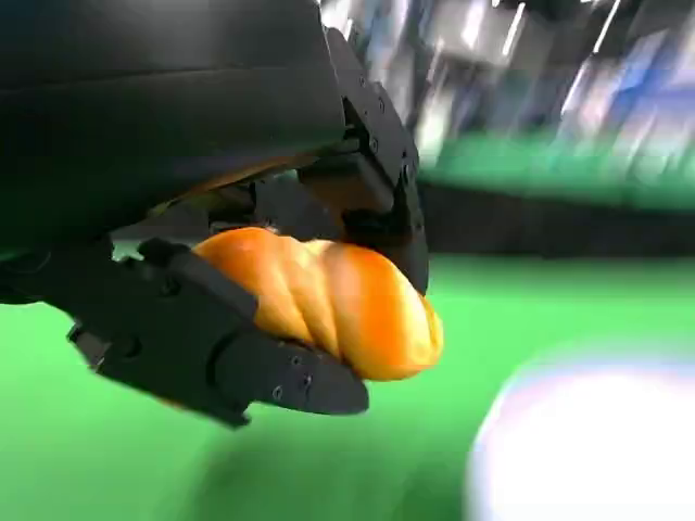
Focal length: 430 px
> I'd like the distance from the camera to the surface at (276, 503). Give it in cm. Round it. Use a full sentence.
The z-distance from the camera to the surface at (276, 503) is 16 cm.
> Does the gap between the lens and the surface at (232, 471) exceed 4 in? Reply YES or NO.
YES.
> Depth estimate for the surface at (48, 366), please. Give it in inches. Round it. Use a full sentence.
The distance from the camera to the surface at (48, 366) is 10 in.
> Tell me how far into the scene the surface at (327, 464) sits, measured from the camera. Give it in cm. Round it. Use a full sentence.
Relative to the camera, the surface at (327, 464) sits at a depth of 17 cm.
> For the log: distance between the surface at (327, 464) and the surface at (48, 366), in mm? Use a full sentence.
The surface at (327, 464) and the surface at (48, 366) are 201 mm apart.
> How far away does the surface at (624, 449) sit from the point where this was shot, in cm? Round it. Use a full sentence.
The distance between the lens and the surface at (624, 449) is 17 cm.
